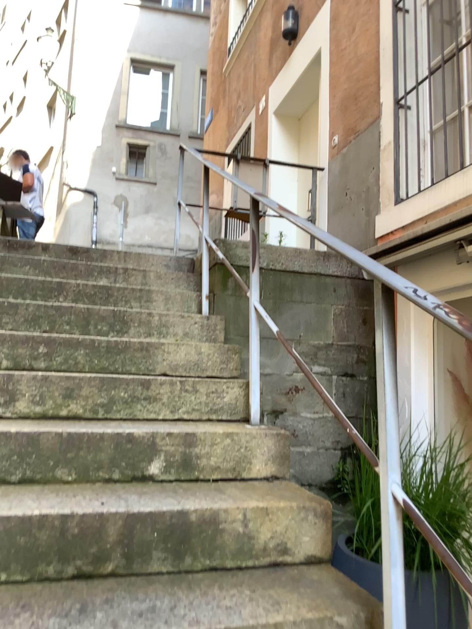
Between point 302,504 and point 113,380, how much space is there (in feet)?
2.96

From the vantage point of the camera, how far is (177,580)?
134 cm

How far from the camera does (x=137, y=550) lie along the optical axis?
137cm

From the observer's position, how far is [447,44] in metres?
3.04

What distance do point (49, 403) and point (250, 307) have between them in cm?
82

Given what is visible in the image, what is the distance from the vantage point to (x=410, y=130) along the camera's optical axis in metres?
3.33

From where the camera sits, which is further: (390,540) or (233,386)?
(233,386)

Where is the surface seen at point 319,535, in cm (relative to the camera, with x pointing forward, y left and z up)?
(153, -24, -65)

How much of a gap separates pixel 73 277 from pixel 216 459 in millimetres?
1686

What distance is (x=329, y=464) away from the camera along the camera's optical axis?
3162mm

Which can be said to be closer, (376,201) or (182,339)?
(182,339)

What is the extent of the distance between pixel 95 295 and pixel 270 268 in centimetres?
110

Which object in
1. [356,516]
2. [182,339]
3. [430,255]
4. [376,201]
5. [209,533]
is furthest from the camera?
[376,201]

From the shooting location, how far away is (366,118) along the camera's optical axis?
3730 mm

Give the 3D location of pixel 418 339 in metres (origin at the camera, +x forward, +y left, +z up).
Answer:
(2.88, -1.00, -0.15)

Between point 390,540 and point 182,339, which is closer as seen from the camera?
point 390,540

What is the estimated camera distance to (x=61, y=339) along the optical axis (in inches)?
91.0

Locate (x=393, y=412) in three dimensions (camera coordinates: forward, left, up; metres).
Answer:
(1.13, -0.34, -0.22)

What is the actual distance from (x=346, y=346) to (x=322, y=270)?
515mm

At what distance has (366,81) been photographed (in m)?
3.75

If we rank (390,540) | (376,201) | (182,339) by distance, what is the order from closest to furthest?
(390,540)
(182,339)
(376,201)

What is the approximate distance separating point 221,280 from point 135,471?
1847 mm

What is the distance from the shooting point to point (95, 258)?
3.37 metres
